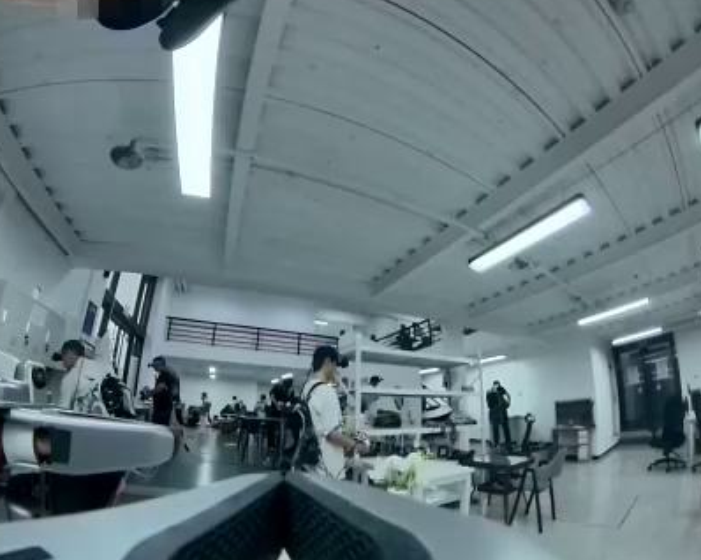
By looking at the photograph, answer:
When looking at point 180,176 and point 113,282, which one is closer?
point 180,176

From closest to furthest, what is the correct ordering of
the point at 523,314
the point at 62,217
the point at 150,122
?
1. the point at 150,122
2. the point at 62,217
3. the point at 523,314

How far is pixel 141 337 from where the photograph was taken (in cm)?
384.4

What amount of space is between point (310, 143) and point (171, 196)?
1.268 meters

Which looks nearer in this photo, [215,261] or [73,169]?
[73,169]

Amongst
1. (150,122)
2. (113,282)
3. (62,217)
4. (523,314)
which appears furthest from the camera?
(523,314)

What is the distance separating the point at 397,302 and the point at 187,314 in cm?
356.4

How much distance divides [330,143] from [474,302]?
3475 millimetres

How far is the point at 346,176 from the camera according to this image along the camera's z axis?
7.024 feet

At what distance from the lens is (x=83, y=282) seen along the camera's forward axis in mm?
2336

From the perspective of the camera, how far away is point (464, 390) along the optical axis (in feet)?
10.991

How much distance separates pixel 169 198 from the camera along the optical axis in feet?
6.559

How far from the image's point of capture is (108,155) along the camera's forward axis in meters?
1.477

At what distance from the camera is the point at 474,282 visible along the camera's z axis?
3.728 meters

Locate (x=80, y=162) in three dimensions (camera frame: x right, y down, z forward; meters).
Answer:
(-2.025, -1.091, 1.420)

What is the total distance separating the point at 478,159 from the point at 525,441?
420.6 cm

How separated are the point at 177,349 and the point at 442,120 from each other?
480.4cm

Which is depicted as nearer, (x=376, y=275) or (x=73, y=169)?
(x=73, y=169)

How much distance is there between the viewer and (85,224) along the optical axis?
195.5 cm

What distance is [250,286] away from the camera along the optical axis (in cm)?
301.4

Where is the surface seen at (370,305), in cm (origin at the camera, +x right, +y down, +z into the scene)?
(28.6, 34.9, 372.5)

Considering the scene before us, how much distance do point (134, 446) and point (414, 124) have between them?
6.909ft

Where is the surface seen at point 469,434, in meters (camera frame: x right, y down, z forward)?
(1.676, 1.940, 3.096)
